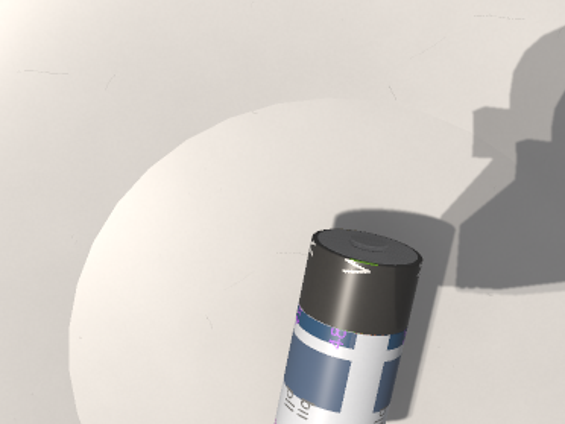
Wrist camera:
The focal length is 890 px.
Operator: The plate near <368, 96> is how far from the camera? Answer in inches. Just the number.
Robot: 8.2
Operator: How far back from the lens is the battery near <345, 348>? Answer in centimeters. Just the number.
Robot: 19.7
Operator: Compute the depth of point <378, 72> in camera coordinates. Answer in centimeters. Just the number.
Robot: 20.5
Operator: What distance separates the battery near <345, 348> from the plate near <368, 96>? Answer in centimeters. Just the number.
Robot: 5.9
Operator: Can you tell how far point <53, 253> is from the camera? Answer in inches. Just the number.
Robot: 8.7
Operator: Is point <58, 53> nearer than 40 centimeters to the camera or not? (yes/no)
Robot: yes
